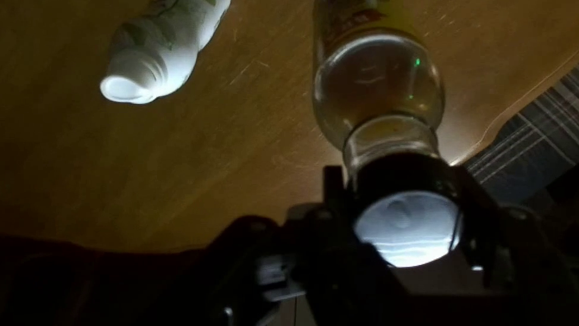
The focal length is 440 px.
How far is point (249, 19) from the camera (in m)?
0.431
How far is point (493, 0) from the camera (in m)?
0.416
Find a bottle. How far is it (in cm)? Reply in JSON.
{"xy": [159, 40], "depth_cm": 27.1}
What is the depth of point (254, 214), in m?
0.585
